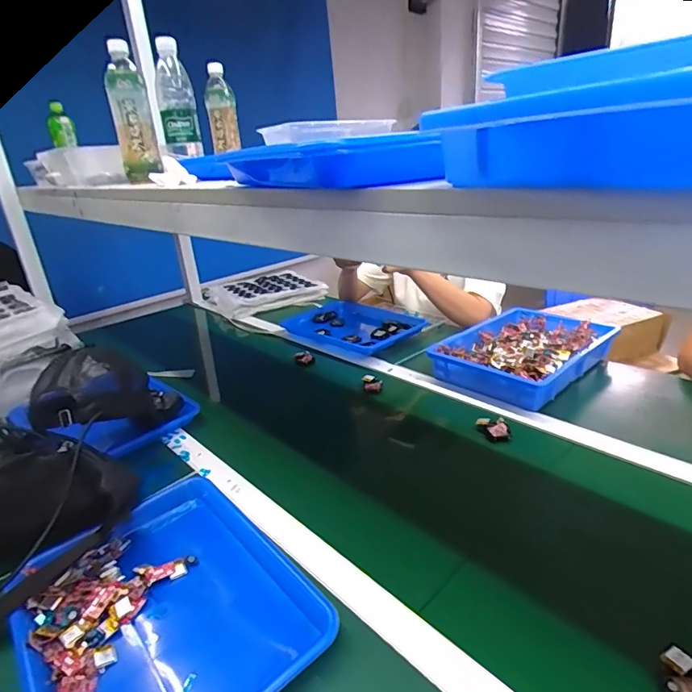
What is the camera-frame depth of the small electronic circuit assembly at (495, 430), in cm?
76.1
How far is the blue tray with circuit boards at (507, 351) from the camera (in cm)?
94.9
